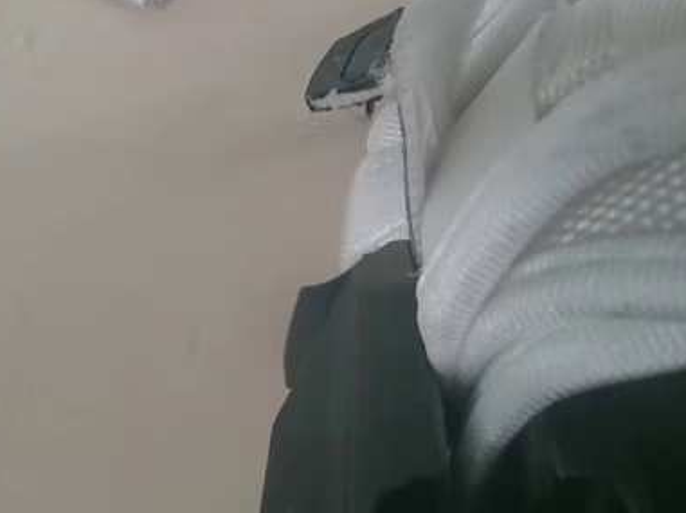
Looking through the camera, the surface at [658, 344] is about 0.05 m away.
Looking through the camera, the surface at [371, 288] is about 0.07 m away.
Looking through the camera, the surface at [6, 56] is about 0.25 m away.
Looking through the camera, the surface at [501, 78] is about 0.07 m away.
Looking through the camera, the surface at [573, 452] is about 0.05 m away.
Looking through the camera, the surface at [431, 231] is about 0.07 m away.
